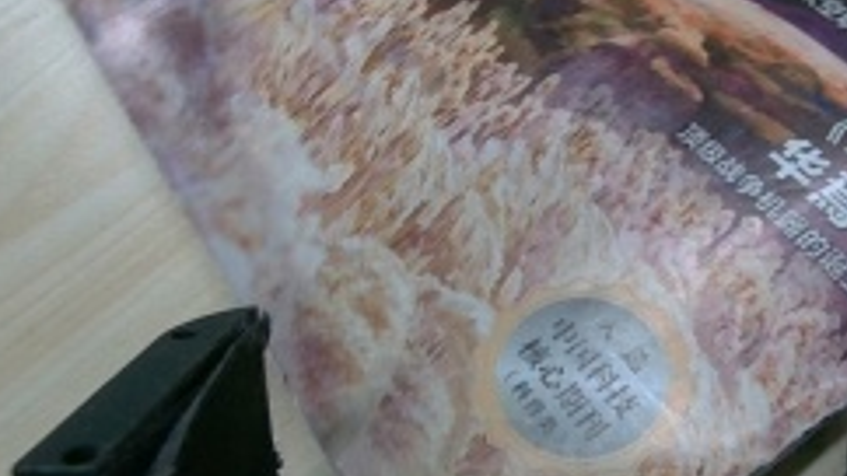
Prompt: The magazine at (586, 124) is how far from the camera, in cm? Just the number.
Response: 11.1

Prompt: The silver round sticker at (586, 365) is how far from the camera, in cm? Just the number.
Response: 9.5

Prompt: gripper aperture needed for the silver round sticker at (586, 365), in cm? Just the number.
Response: 2.1

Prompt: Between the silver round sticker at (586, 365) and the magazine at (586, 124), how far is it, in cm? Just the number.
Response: 3.7

